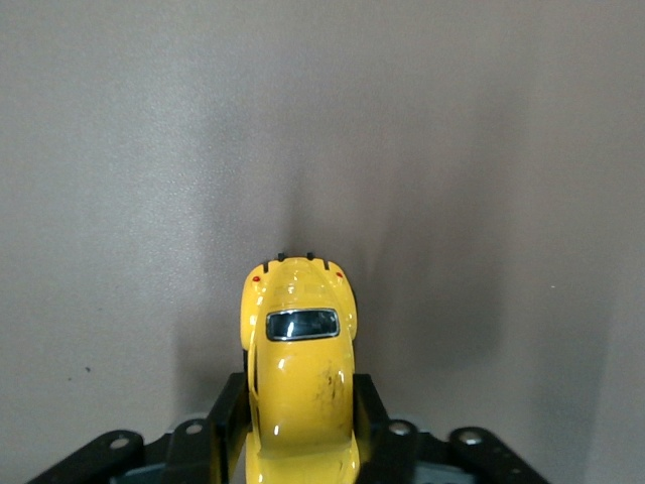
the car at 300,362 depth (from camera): 13.7 cm.
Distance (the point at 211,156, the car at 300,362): 8.9 cm.
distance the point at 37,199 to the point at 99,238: 2.7 cm.
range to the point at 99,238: 15.7 cm.
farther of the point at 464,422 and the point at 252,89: The point at 464,422.
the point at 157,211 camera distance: 15.9 cm.
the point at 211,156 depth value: 15.8 cm.
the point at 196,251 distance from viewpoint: 16.2 cm.
